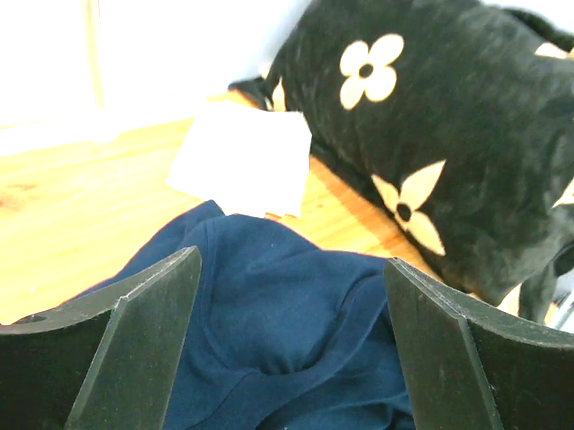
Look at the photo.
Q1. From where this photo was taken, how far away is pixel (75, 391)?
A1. 6.7 cm

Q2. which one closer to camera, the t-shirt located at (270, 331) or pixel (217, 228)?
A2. the t-shirt located at (270, 331)

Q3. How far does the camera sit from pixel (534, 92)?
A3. 42.0 cm

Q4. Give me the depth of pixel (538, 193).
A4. 41.7 cm

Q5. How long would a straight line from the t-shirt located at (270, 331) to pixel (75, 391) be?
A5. 16.1 cm

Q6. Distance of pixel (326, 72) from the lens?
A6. 56.9 cm

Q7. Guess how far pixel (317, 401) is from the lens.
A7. 20.2 cm

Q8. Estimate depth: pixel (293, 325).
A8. 22.5 cm

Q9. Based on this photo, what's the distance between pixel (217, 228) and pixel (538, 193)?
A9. 38.8 cm

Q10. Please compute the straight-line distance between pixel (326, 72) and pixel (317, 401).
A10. 50.6 cm

